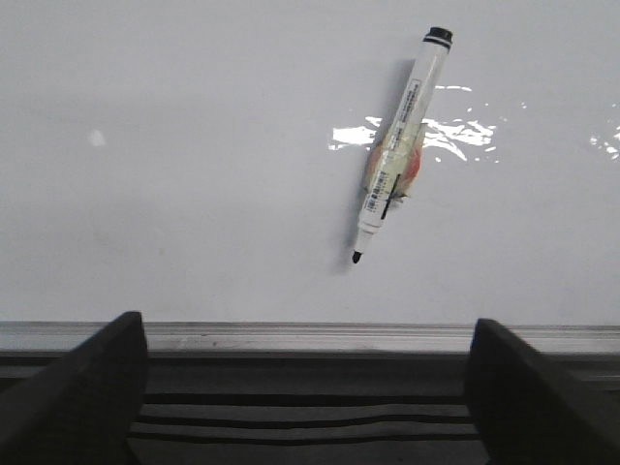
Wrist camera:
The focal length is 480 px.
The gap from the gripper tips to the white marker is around 16.9 cm.
